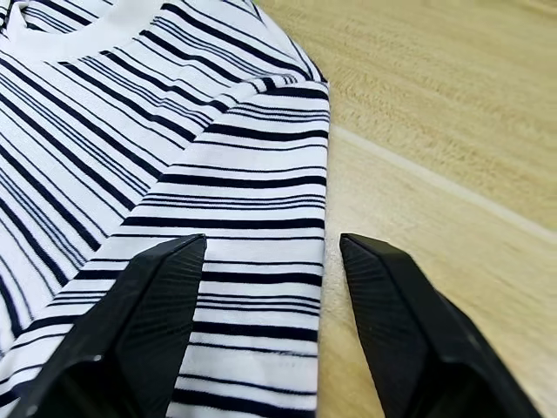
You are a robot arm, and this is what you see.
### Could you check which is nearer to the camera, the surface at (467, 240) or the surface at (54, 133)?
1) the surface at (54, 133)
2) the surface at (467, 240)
2)

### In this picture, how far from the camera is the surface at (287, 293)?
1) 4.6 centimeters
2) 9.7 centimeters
2)

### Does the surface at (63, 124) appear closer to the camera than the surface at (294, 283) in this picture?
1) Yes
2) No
2)

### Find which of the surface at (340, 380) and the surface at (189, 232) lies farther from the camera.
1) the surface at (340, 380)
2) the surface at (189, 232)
2)

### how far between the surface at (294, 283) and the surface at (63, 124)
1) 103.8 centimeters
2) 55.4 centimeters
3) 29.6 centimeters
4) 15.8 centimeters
4)

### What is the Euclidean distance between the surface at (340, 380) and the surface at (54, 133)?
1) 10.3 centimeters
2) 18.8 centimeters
2)

